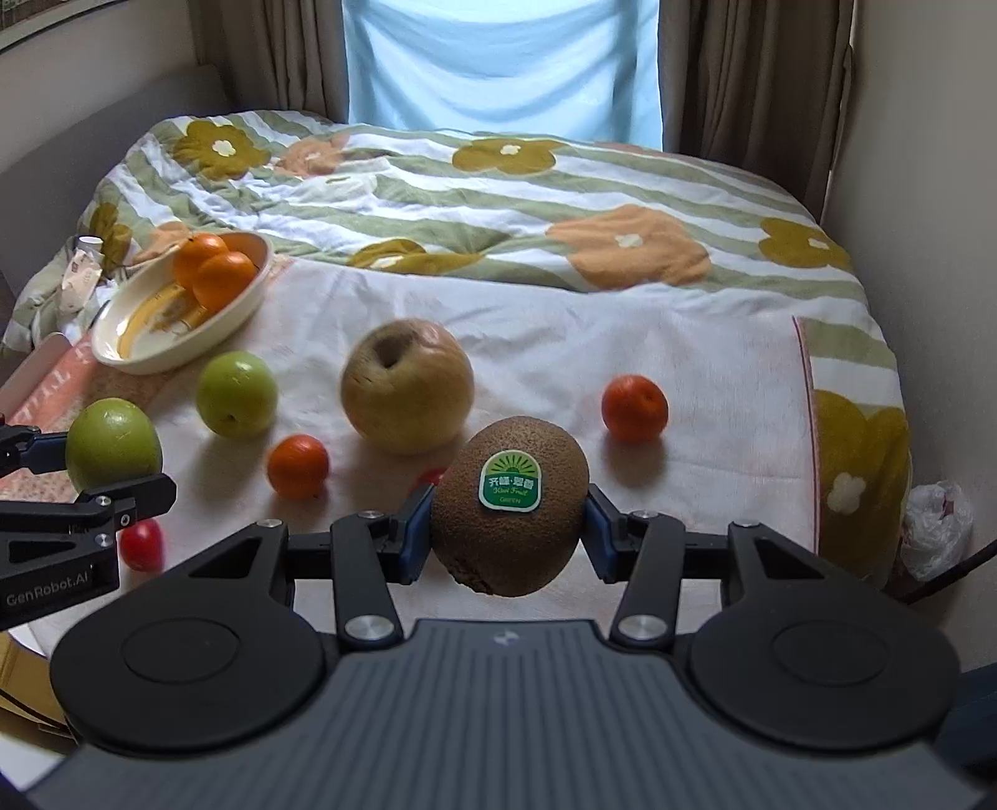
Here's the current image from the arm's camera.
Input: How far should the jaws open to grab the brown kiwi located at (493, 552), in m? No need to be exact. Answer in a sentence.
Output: Edge to edge, the brown kiwi located at (493, 552) spans 0.04 metres.
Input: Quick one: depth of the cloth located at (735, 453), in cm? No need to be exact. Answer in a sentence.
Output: Along the camera's viewing axis, the cloth located at (735, 453) is 24 centimetres out.
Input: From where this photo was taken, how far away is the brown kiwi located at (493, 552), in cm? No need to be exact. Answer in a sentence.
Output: In camera coordinates, the brown kiwi located at (493, 552) has a depth of 11 centimetres.
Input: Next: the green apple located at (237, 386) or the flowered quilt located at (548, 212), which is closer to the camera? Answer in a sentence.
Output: Depth-wise, of the green apple located at (237, 386) and the flowered quilt located at (548, 212), the nearer is the green apple.
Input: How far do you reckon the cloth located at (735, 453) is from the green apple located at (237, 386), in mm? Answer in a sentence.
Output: A straight line from the cloth located at (735, 453) to the green apple located at (237, 386) would be 293 millimetres long.
